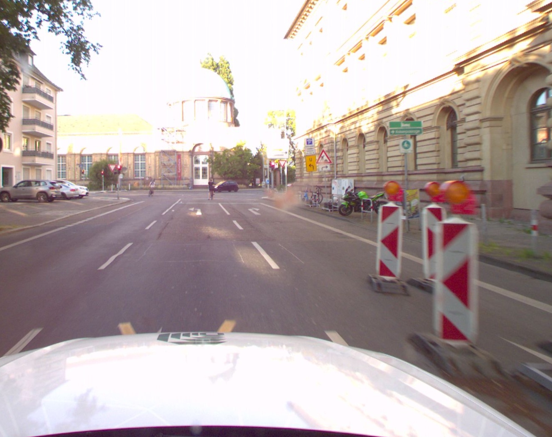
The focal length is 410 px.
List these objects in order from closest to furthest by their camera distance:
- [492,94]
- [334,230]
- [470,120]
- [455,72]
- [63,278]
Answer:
[63,278], [334,230], [492,94], [470,120], [455,72]

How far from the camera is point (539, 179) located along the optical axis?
580 inches

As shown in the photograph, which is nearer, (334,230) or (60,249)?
(60,249)

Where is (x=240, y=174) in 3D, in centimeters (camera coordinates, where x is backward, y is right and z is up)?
(-7156, -673, 764)

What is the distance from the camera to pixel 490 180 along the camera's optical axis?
15.8 metres

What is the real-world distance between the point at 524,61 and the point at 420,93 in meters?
6.51

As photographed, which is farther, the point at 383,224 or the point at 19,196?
the point at 19,196

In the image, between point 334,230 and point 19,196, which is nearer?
point 334,230

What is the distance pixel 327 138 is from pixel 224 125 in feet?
146

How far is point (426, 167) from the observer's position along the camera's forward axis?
20.2 metres

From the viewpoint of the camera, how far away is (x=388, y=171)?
25.2 m

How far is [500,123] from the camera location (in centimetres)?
1555

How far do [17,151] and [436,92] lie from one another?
2953cm

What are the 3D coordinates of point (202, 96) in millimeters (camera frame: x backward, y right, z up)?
(-70745, -13477, 21496)

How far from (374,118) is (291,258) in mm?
18706

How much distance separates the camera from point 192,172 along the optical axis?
6976 cm

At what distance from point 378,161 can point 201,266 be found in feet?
64.2

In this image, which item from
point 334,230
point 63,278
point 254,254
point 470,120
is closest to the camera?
point 63,278

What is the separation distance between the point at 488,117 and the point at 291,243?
9.22m

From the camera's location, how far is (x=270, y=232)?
12.6m

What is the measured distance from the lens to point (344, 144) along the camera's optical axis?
3085 cm

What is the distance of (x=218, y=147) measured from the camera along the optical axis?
70.5 meters

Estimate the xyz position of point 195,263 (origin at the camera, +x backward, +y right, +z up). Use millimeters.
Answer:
(-7529, -1535, -816)
